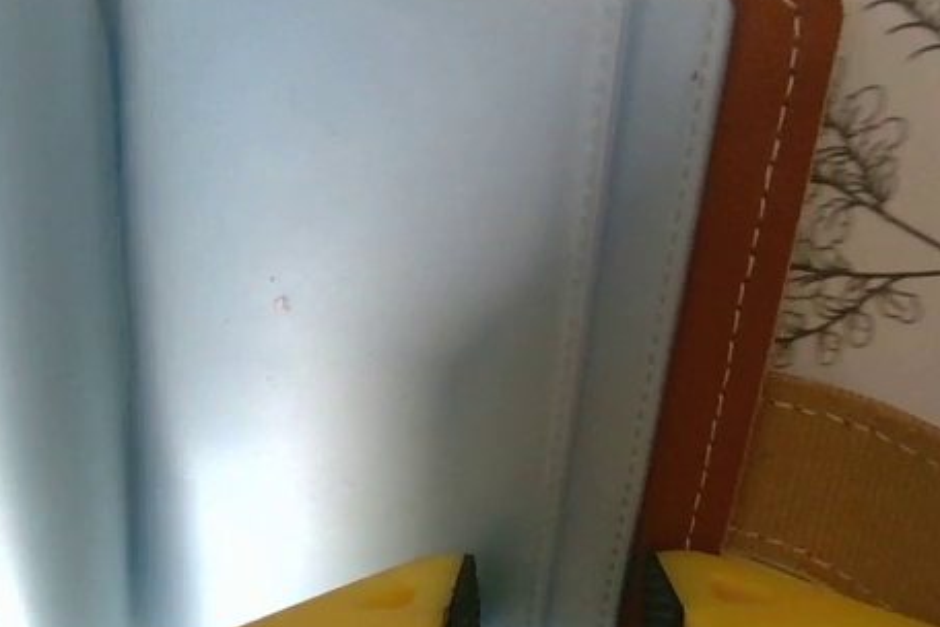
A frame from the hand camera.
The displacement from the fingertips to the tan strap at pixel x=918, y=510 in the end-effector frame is 0.037 m to the right, 0.014 m up and 0.003 m back.
